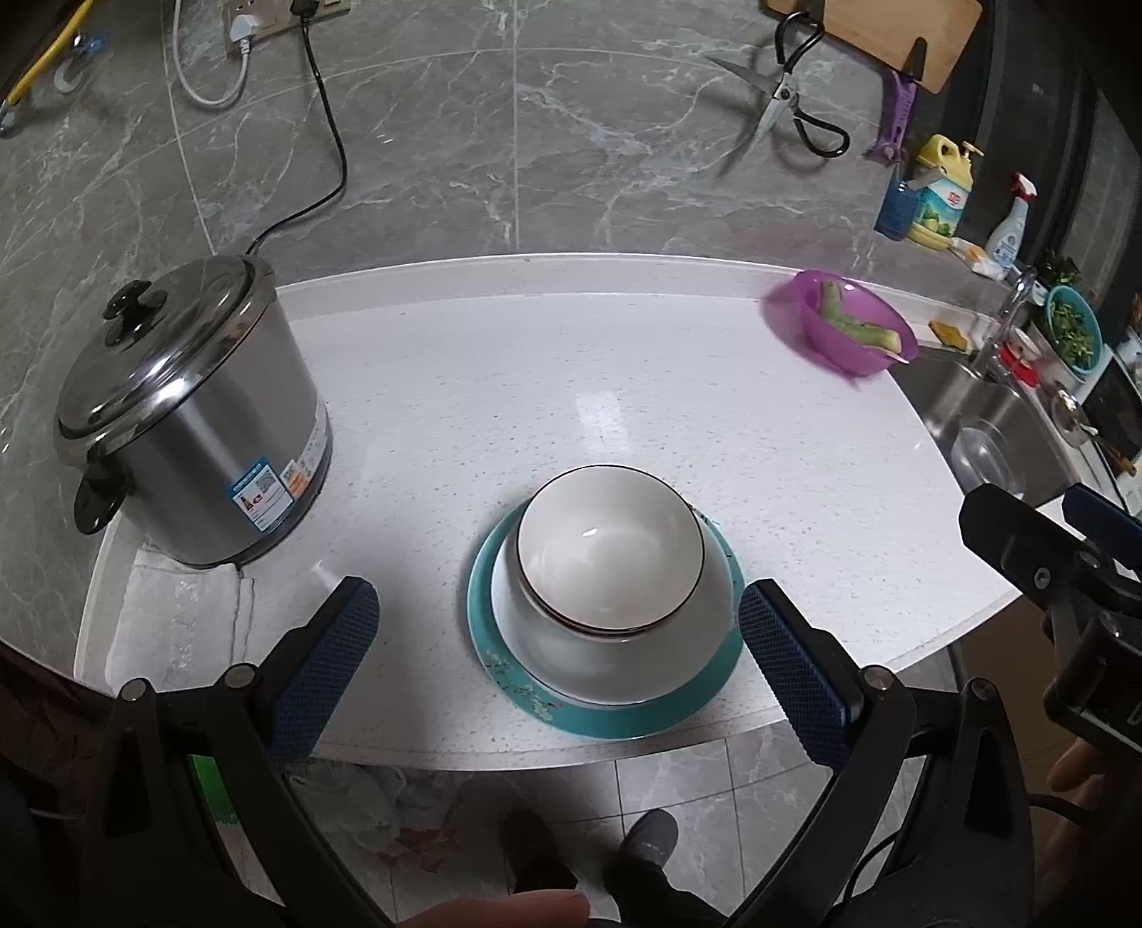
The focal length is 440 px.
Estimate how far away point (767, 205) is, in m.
0.536
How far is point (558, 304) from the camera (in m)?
0.603
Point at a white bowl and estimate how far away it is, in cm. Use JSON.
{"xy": [612, 552], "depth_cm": 29.9}
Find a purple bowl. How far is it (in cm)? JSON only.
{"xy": [850, 355], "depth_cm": 50.9}
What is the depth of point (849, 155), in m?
0.454
